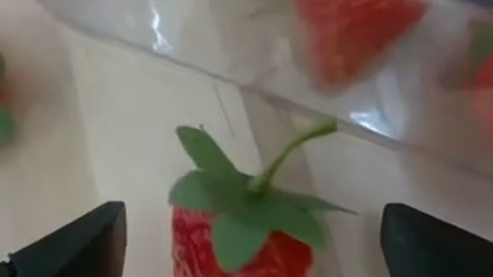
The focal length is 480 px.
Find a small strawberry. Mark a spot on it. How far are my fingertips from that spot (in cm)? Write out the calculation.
Where the fingertips would meet: pixel (256, 222), depth ≈ 11.0 cm
Small strawberry: pixel (245, 224), depth ≈ 9.0 cm
Forward = object depth - fingertip depth = 9.0 - 11.0 = -2.0 cm
Right of the fingertips ≈ -0.4 cm
Down from the fingertips ≈ -0.3 cm
Distance = √(forward² + right² + down²) = √((-2.0)² + (-0.4)² + (-0.3)²) = 2.1 cm
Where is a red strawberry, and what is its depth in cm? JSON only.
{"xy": [357, 15], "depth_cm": 10.8}
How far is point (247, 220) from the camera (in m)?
0.090
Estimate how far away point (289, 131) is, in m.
0.125
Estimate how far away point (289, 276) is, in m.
0.095
